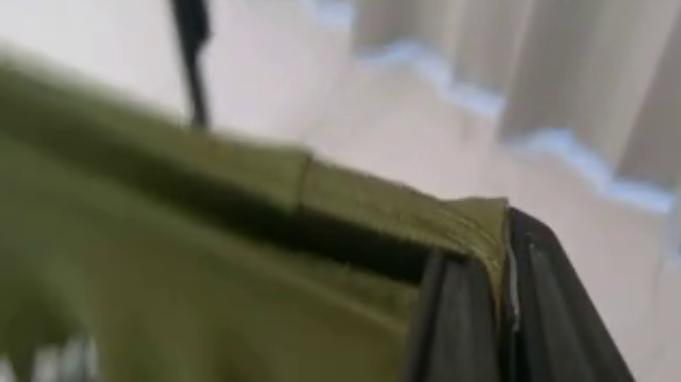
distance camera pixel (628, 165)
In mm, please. Roughly 1339 millimeters
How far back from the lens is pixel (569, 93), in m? Roughly 1.369 meters
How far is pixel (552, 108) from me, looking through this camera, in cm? Roughly 140.3 centimeters
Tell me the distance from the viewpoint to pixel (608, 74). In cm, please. Roughly 128.7 centimeters
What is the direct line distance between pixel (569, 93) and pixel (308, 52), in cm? Roughly 61.1 centimeters
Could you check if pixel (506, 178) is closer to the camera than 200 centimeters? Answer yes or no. Yes
